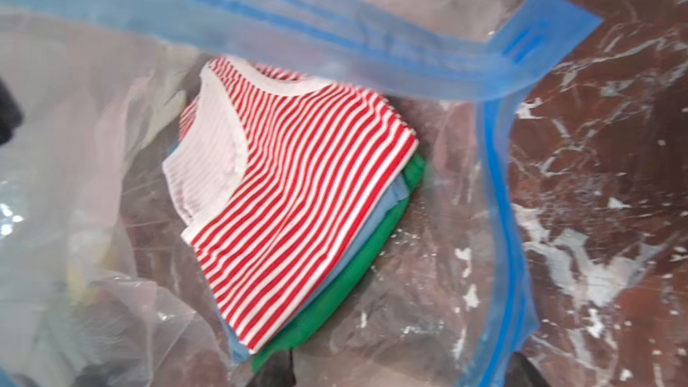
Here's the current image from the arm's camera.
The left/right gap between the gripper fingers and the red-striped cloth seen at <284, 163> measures 8.9 cm left.
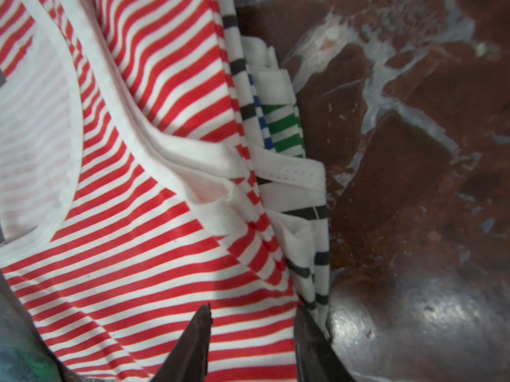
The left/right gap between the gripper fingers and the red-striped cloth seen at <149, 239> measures 5.7 cm left.
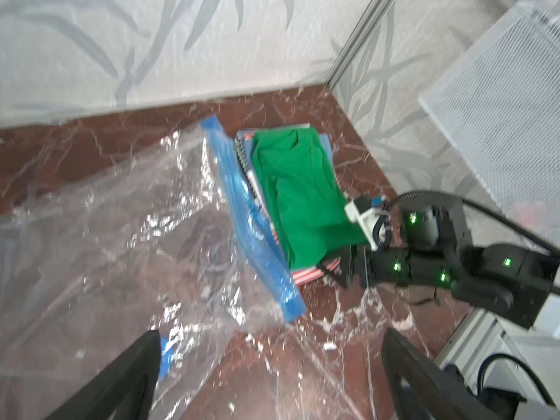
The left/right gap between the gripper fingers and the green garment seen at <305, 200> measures 6.9 cm right.
